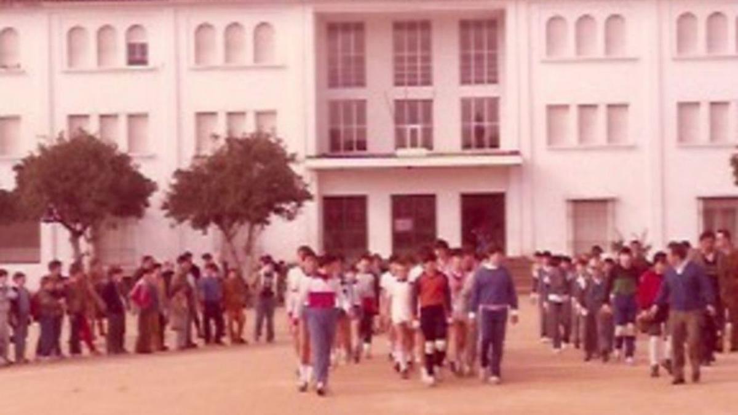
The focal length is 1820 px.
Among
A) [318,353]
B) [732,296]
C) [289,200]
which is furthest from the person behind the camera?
[289,200]

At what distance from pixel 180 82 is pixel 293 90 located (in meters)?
4.29

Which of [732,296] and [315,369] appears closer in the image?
[315,369]

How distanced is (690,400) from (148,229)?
4923 cm

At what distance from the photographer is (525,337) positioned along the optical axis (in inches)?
1446

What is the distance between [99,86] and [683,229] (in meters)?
22.8

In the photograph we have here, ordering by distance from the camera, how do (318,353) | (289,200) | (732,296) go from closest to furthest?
1. (318,353)
2. (732,296)
3. (289,200)

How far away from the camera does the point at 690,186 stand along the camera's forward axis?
68.9 m

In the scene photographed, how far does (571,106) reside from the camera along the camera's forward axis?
2717 inches

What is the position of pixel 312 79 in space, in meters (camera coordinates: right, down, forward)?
(-2.13, -4.84, 68.75)

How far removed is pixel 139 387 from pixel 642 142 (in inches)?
1781

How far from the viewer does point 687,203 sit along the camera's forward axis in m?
68.8

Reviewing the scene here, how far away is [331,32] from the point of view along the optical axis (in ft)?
233

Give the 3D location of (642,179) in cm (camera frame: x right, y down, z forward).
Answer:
(1041, -105, 6906)

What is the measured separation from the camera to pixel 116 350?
35125 millimetres

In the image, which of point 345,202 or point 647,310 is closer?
point 647,310

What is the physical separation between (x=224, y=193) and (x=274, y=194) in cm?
172

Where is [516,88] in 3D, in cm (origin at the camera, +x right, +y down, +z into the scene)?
(560, -452, 6881)

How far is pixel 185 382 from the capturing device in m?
26.5

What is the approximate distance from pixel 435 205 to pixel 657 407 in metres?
49.8

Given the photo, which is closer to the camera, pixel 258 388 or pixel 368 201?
pixel 258 388

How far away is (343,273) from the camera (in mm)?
28359

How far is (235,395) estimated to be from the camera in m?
23.9
